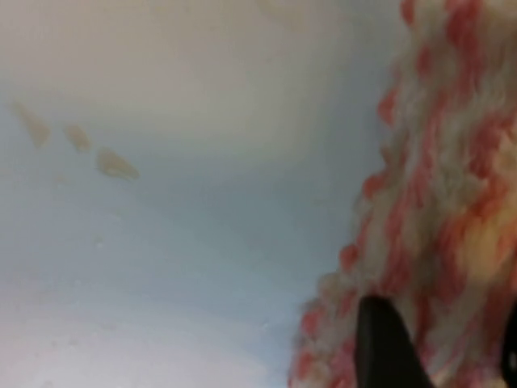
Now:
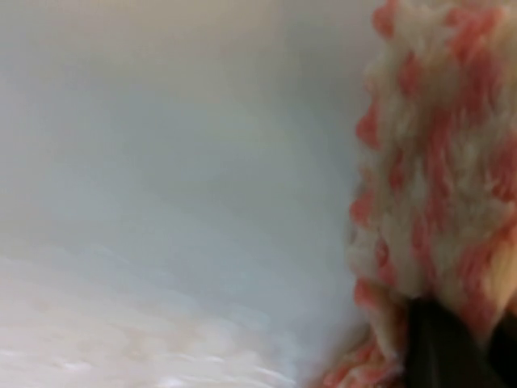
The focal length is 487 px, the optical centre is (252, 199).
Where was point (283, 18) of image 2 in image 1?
out of view
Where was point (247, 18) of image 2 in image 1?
out of view
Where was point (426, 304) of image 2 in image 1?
on the gripper
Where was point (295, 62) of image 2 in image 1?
out of view
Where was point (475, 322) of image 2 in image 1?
on the gripper
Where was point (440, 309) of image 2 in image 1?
on the gripper
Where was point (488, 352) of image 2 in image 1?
on the gripper
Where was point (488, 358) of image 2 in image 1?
on the gripper
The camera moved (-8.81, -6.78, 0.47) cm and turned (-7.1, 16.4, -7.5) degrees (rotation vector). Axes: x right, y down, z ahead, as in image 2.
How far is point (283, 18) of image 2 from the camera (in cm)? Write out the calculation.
Same point in image 1: out of view, so can't triangulate
Depth ≈ 10.4 cm
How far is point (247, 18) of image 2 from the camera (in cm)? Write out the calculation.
Same point in image 1: out of view, so can't triangulate
Depth ≈ 10.3 cm
